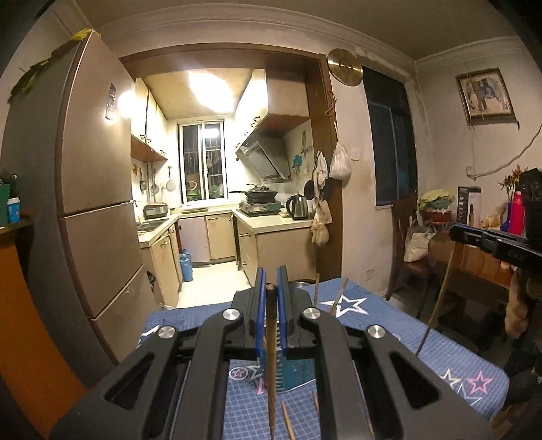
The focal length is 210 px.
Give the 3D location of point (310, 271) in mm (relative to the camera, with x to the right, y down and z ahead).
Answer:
(331, 418, 1767)

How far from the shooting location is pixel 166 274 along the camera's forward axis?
64.52 inches

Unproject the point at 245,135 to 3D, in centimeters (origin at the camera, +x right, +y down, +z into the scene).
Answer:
(-29.9, -99.9, 219.9)

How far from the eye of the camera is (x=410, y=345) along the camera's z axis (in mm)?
363

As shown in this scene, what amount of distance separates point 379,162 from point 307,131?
680 millimetres

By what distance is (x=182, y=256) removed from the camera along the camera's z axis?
95.47 inches

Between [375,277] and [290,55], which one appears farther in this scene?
[375,277]

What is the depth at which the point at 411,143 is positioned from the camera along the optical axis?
5.712 ft

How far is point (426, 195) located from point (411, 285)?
91.4 centimetres

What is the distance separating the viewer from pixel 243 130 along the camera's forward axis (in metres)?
2.395

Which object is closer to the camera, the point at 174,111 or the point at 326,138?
the point at 326,138

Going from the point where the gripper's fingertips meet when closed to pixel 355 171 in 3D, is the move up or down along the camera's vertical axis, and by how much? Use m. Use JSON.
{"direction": "up", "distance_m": 0.417}

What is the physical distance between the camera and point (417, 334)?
38.8 cm

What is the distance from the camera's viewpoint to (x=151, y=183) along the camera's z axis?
110.65 inches

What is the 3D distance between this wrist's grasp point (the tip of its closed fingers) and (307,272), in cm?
170.4

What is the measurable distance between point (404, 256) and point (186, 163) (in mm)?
3290

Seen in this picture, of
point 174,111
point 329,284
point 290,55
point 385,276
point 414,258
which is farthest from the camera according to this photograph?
point 174,111

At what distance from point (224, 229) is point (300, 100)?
200.8cm

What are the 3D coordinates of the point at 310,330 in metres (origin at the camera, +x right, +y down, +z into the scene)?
(0.014, 0.040, 0.069)

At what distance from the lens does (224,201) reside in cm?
336.3

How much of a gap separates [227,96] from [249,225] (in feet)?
6.154

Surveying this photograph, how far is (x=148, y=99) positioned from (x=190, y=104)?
0.825 metres

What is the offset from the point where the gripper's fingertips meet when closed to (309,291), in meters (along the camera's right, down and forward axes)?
(0.134, 0.210, 0.585)

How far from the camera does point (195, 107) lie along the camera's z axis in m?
2.526

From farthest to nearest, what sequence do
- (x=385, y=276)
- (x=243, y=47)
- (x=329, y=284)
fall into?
(x=385, y=276)
(x=243, y=47)
(x=329, y=284)

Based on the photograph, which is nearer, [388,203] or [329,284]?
[329,284]

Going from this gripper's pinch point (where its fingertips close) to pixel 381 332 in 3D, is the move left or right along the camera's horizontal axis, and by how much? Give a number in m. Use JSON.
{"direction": "right", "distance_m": 0.039}
